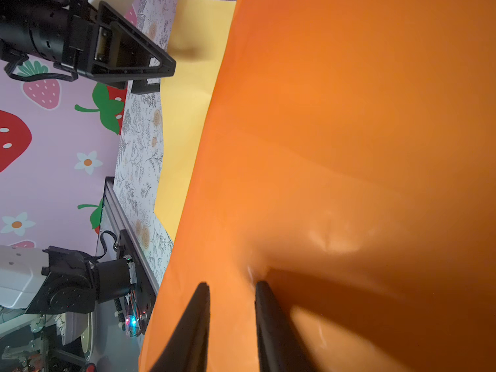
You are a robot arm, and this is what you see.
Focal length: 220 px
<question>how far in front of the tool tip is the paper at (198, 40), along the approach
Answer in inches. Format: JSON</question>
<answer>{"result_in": 8.5}</answer>
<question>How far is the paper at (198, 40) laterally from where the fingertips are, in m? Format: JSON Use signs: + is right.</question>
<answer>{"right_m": -0.041}</answer>
